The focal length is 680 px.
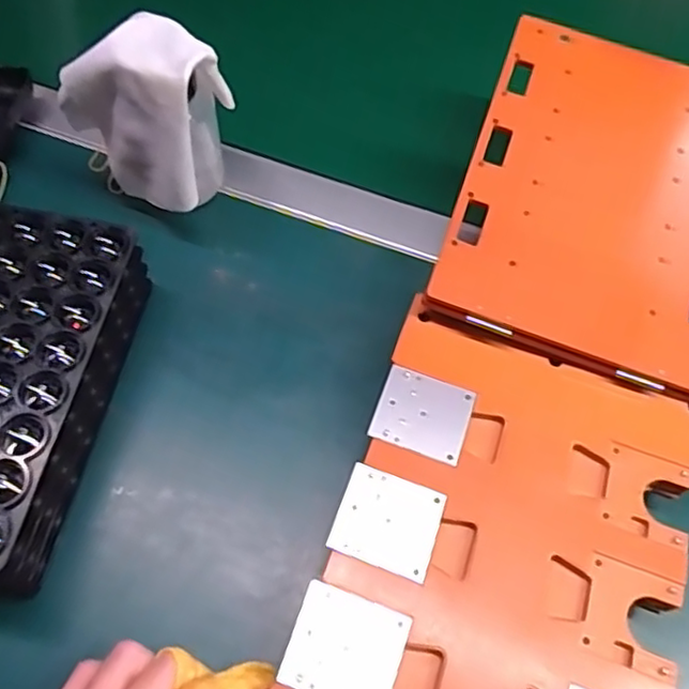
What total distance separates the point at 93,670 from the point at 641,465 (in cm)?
28.0

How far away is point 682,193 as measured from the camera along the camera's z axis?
41.1cm

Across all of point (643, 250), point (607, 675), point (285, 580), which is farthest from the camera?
point (643, 250)

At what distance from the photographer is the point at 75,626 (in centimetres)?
33.8

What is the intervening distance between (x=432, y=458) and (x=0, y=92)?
1.335ft

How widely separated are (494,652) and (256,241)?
28.0 cm

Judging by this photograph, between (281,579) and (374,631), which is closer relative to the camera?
(374,631)

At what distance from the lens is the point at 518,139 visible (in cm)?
41.6

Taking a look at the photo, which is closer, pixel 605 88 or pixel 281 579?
pixel 281 579

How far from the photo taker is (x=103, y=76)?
14.65 inches

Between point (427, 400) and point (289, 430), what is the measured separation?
0.081 meters

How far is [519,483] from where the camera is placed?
0.350 meters

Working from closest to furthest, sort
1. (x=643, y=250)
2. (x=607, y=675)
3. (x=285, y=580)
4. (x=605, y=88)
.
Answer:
(x=607, y=675) → (x=285, y=580) → (x=643, y=250) → (x=605, y=88)

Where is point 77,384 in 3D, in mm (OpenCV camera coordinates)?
(-134, 20, 339)

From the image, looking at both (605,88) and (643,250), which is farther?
(605,88)

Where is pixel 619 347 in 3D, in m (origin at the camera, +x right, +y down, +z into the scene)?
(0.149, 0.001, 0.376)

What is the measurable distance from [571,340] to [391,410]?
0.107m

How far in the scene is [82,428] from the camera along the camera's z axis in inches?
14.50

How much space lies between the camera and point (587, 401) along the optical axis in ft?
1.222

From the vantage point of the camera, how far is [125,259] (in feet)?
1.249

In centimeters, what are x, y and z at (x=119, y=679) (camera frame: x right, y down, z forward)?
(-9.7, 14.4, 29.5)

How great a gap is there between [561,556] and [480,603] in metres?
0.046

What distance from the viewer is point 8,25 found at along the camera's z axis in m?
0.800
